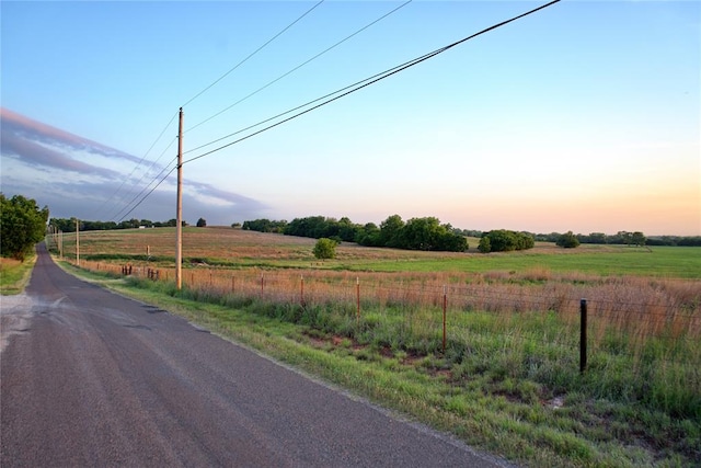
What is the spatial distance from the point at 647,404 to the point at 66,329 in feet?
42.9

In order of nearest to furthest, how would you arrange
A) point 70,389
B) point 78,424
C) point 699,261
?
point 78,424 → point 70,389 → point 699,261

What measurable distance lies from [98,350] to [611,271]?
4817 centimetres

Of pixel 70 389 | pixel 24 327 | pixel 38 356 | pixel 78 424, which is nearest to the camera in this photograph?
pixel 78 424

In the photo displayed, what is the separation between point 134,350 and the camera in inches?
370

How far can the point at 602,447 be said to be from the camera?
186 inches

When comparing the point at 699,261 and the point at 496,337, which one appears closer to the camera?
the point at 496,337

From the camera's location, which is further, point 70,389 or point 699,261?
point 699,261

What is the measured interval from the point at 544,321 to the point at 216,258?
58.9 m

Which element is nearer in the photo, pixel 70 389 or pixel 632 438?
pixel 632 438

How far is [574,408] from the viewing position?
19.1ft

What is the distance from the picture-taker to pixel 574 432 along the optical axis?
5184 millimetres

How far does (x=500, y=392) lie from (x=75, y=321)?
41.2 ft

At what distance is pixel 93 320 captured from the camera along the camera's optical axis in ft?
45.0

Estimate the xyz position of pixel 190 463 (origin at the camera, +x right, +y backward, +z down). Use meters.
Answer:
(-1.54, -4.30, 2.19)

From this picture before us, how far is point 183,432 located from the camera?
5035 millimetres

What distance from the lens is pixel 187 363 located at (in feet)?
27.1

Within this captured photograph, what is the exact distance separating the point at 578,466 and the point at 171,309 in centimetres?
1496

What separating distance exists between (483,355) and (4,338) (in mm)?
11033

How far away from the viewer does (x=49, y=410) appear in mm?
5762

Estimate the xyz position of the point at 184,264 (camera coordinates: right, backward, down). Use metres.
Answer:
(-21.04, -56.94, 3.89)

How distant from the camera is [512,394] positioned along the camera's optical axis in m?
6.61

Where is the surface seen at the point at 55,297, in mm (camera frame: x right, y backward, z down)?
(-13986, -21281, 3010)
